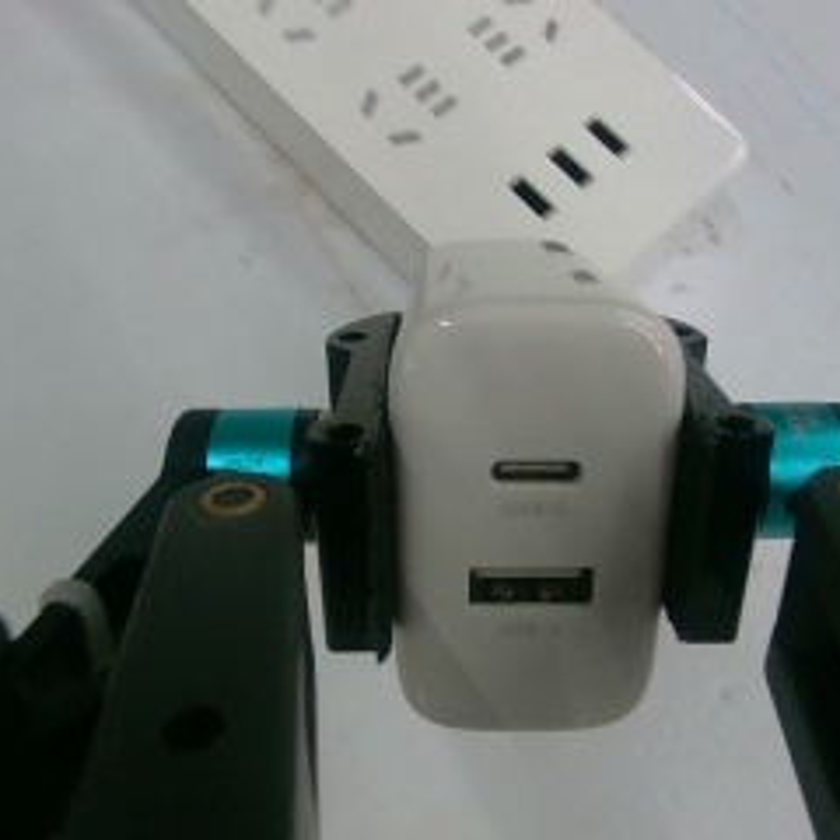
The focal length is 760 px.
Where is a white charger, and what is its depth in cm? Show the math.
Position in the image: (537, 362)
Edge pixels: (397, 486), (670, 486)
Apparent span = 670 - 397 = 273 px
Actual span ~ 3.2 cm
Distance = focal length * actual span / apparent span = 760 * 3.2 / 273 = 8.9 cm
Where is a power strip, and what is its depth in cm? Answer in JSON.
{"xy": [481, 117], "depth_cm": 19.8}
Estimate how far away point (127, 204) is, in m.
0.216
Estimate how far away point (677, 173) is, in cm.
19.7
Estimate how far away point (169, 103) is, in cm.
22.7
